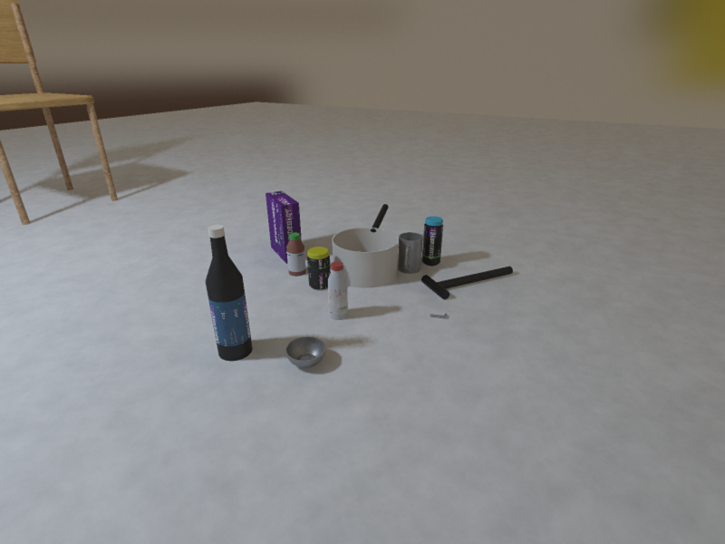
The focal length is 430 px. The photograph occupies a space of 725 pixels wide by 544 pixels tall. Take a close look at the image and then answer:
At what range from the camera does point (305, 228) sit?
5.592 feet

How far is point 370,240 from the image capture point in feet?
4.60

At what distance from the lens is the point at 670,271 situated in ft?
4.45

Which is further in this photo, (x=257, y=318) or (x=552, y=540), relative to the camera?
(x=257, y=318)

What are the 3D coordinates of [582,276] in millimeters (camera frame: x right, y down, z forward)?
(674, 15, 1325)

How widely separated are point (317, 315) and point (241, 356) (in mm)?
236

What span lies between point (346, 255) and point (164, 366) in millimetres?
546

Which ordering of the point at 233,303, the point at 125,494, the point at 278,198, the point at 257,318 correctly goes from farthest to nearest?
the point at 278,198 → the point at 257,318 → the point at 233,303 → the point at 125,494

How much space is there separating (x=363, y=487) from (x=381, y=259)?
0.67m

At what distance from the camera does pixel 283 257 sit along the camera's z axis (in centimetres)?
142.7

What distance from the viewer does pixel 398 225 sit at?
174.0 cm

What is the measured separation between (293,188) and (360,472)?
1760mm

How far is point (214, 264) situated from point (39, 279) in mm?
813

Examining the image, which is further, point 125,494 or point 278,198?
point 278,198

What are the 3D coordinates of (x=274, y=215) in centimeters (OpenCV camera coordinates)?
(-28.9, -18.5, 141.5)

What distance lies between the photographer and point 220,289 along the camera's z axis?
2.881ft

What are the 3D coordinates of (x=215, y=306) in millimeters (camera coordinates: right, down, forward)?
(-307, 73, 900)

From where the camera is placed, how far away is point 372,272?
1242 mm

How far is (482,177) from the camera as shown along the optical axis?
8.020ft

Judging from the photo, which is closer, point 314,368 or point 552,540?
point 552,540

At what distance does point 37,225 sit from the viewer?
1.75m

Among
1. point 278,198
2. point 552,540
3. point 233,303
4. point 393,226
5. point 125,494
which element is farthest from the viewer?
point 393,226

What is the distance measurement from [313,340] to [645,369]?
72.5 cm
